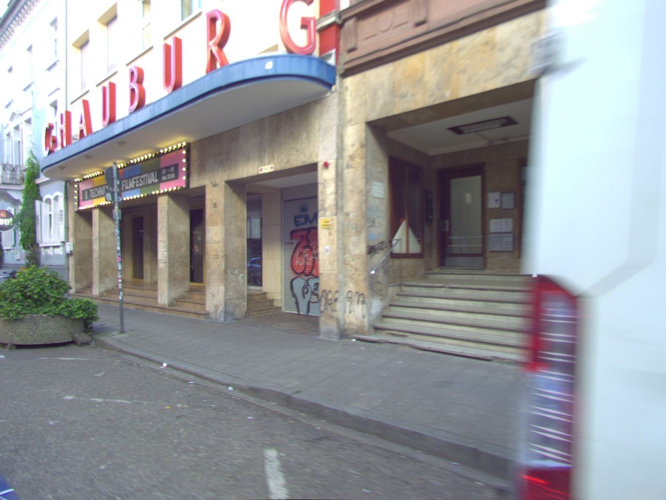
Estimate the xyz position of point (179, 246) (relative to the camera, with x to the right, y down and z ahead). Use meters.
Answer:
(-3.91, -0.08, 10.32)

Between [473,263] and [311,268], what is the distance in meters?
3.48

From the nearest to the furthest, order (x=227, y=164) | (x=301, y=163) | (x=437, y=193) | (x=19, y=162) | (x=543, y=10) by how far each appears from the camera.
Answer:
1. (x=543, y=10)
2. (x=301, y=163)
3. (x=227, y=164)
4. (x=437, y=193)
5. (x=19, y=162)

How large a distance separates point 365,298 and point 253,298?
163 inches

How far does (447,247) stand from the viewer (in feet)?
30.5

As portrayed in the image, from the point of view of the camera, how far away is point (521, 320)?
5964mm

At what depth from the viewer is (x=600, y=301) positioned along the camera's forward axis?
191 inches

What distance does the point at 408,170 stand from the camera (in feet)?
27.3

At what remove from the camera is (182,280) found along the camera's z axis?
1038 centimetres

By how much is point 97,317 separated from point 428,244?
688cm

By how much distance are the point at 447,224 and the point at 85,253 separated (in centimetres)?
1233

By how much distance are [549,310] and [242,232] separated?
611cm

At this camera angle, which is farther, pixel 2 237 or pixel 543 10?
pixel 2 237

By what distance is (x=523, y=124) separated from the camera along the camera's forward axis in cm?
113

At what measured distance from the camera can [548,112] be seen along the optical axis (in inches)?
50.2

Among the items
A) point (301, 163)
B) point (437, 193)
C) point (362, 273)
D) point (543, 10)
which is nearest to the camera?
point (543, 10)

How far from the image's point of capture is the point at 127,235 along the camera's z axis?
15419 mm

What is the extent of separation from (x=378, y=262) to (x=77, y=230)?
12.1 metres

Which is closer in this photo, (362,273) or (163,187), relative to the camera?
(362,273)

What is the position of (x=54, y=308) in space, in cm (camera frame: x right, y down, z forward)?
(-495, 101, 703)

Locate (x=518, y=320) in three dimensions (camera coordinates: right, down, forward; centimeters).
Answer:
(256, 95, 599)

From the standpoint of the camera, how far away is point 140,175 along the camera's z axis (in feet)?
35.5

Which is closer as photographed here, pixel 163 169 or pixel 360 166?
pixel 360 166
